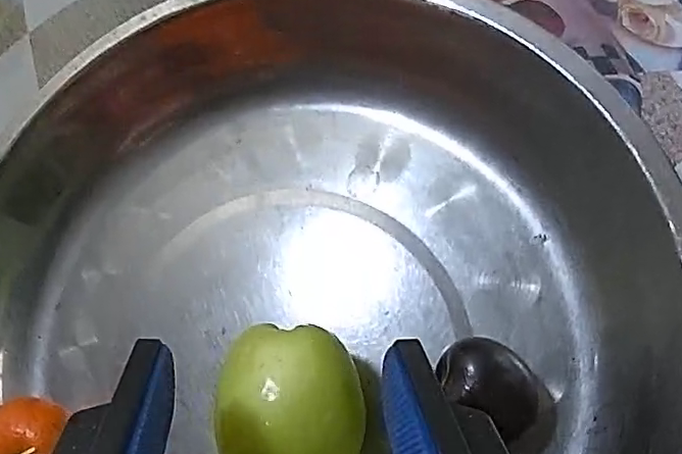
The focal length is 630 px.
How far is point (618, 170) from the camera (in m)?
0.136
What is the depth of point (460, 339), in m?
0.149
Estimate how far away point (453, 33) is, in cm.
16.3
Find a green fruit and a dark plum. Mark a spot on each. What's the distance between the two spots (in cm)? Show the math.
Green fruit: at (290, 439), depth ≈ 13.5 cm
Dark plum: at (491, 389), depth ≈ 13.7 cm
Offset in the image plane ≈ 4.9 cm
Depth offset = 13.7 − 13.5 = 0.2 cm
Distance = √(offset in the image plane² + depth offset²) = √(4.9² + 0.2²) = 4.9 cm
